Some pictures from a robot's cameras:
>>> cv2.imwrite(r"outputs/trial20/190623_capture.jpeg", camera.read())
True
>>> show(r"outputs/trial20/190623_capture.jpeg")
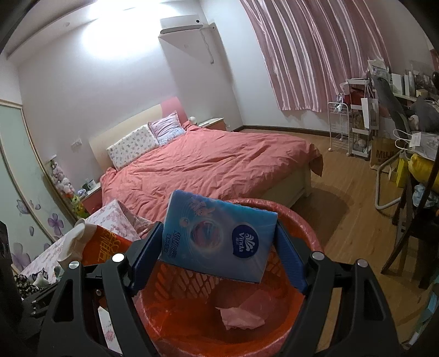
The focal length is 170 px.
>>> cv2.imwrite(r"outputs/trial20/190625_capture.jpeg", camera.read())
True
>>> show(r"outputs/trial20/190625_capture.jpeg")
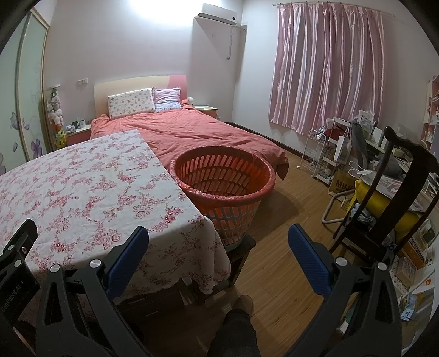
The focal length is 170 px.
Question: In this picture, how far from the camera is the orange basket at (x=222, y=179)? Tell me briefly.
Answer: About 1.9ft.

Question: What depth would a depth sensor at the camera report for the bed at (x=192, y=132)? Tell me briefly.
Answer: It's 4.8ft away.

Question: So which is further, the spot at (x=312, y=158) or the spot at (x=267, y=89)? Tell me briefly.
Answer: The spot at (x=267, y=89) is further away.

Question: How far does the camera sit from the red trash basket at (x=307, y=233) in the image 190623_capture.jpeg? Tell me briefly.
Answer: Roughly 0.6ft.

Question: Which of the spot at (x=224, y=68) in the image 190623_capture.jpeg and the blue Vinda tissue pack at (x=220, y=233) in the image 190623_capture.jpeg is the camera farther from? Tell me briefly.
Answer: My answer is the spot at (x=224, y=68) in the image 190623_capture.jpeg.

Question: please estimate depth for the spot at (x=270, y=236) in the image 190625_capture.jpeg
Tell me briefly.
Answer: Around 3.7ft.

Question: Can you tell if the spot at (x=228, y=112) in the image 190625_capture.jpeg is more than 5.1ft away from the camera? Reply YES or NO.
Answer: YES

